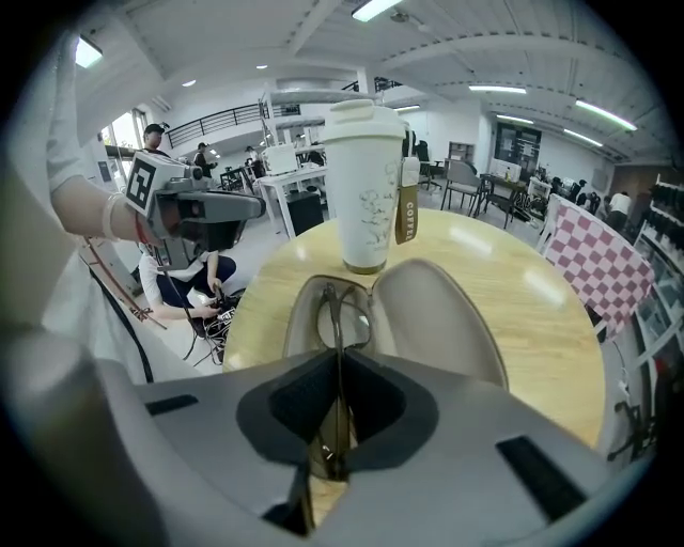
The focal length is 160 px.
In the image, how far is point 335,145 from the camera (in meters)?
0.125

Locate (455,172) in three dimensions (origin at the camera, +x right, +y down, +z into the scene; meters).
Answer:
(1.496, -1.286, 1.644)

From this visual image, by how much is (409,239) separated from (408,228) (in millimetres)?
17

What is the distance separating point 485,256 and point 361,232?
243mm

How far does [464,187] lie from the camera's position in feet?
5.733

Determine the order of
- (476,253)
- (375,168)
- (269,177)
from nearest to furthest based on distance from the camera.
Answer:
(375,168) → (476,253) → (269,177)

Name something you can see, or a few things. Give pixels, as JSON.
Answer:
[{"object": "open glasses case", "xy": [444, 321]}]

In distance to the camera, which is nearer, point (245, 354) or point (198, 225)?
point (245, 354)

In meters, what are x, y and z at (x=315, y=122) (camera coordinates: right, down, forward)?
(-0.402, -2.367, 2.004)

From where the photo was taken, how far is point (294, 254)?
29.5cm

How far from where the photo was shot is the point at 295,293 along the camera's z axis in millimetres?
218

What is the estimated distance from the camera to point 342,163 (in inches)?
5.30

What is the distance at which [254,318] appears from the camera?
18.8 cm

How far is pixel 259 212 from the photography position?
18.7cm

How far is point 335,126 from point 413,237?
0.154m

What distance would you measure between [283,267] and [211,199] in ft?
0.498

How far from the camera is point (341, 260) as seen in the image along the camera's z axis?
0.264m

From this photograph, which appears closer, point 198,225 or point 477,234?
point 198,225
